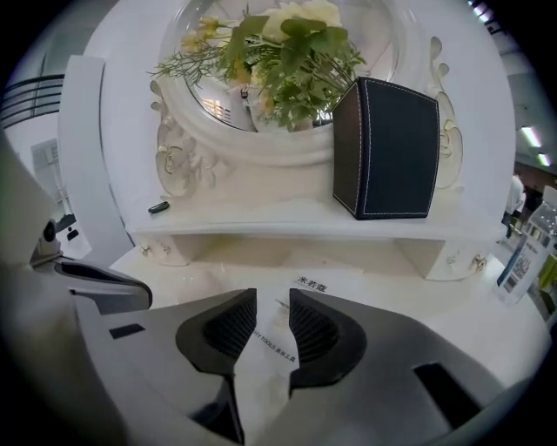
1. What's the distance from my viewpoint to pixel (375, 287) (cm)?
Roughly 13.4 cm from the viewpoint.
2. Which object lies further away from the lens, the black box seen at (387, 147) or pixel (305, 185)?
Pixel (305, 185) is more distant.
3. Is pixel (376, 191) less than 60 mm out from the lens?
no
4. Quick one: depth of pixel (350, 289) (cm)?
It's about 14.1 cm away.
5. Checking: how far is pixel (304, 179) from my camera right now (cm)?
About 20.2 cm.
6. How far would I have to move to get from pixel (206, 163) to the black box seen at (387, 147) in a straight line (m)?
approx 0.278 m
